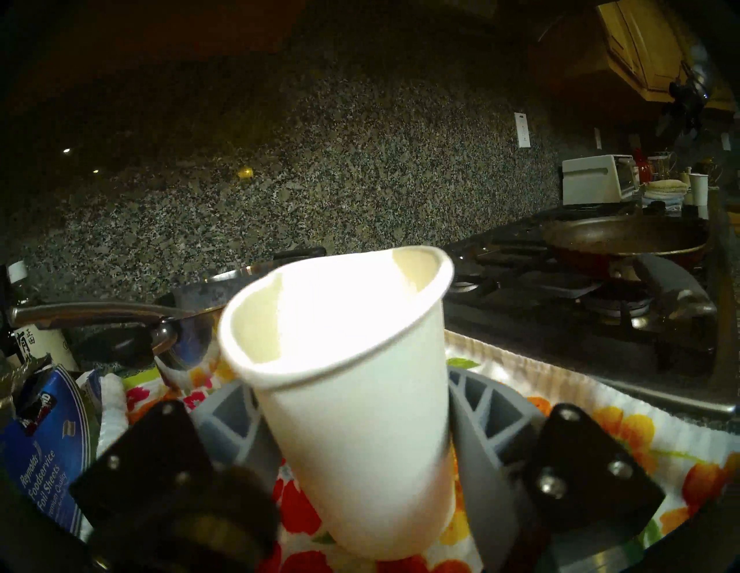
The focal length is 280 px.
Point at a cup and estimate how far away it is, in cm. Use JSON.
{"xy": [351, 419], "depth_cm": 6.5}
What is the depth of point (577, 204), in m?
0.874
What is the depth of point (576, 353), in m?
0.206
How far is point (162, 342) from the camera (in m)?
0.193
